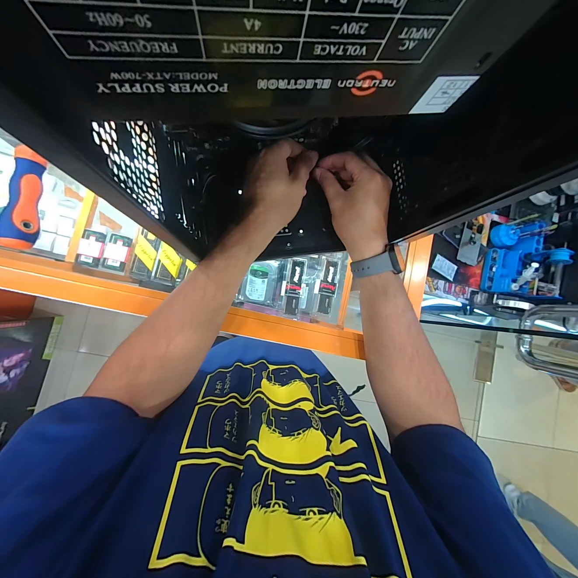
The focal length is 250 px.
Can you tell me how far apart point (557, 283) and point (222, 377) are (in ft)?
3.288

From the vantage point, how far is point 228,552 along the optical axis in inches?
6.13

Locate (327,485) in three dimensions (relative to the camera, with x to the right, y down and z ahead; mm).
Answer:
(33, 165, 209)

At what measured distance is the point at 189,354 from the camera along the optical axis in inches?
10.46

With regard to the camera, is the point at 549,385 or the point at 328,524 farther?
the point at 549,385

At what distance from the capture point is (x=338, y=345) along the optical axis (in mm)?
353

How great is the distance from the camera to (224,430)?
23.6 centimetres

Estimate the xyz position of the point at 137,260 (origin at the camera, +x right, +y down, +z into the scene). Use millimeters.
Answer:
(-342, -65, 562)

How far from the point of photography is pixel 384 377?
30.9 cm

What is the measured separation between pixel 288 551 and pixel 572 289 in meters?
0.992

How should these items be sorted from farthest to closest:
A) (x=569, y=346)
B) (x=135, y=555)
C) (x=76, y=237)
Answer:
(x=569, y=346)
(x=76, y=237)
(x=135, y=555)

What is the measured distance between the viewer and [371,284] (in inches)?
11.85

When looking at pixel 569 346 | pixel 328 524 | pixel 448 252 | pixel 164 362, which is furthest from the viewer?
pixel 569 346

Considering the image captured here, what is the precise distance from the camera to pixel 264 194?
0.886ft

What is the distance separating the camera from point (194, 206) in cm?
32.6

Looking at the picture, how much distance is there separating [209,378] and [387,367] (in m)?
0.232

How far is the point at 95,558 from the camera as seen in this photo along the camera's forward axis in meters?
0.140

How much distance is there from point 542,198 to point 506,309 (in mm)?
365

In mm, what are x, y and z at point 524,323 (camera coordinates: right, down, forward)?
(664, 98, 702)

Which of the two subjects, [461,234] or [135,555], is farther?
[461,234]

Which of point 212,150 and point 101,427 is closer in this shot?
point 101,427

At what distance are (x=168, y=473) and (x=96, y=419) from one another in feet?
0.265

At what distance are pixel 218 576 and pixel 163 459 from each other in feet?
0.281
